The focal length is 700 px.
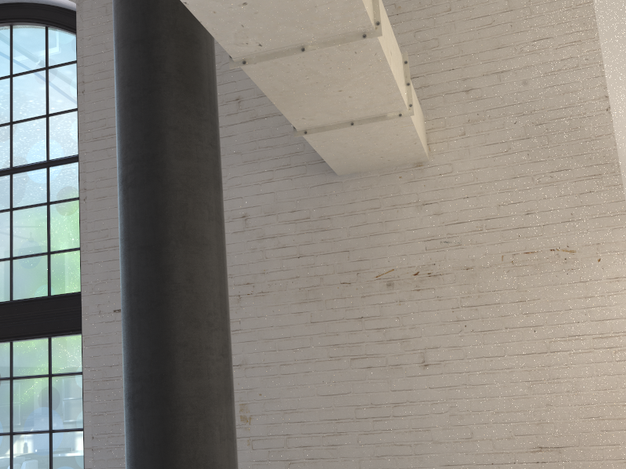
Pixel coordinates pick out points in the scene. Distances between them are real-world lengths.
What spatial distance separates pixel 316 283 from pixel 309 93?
1.54 meters

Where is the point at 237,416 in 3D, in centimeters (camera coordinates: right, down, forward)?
(-49, 118, 445)

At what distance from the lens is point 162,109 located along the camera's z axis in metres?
3.39

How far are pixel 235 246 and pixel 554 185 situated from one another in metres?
2.06

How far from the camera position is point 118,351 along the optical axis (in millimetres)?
4780

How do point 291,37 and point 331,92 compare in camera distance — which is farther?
point 331,92

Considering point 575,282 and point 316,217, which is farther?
point 316,217

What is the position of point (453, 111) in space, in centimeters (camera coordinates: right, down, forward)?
(88, -77, 444)

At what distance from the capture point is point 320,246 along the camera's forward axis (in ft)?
14.8

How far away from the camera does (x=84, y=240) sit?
5.03 metres

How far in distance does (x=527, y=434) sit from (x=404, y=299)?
1.04 metres

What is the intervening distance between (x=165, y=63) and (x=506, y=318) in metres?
2.39

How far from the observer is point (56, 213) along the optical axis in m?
5.52

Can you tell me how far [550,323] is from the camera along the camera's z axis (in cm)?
404

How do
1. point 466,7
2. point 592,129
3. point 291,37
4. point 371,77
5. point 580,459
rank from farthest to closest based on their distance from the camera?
point 466,7 → point 592,129 → point 580,459 → point 371,77 → point 291,37

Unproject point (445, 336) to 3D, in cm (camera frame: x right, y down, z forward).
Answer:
(80, 62, 419)

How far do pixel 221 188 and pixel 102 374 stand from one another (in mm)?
1993

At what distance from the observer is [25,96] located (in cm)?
583

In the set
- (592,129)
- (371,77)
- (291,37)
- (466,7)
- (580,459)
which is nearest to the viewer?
(291,37)

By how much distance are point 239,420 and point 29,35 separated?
12.4 feet

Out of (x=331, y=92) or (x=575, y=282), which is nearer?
(x=331, y=92)

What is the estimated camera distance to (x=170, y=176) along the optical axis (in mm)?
3318

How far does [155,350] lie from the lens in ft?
10.3
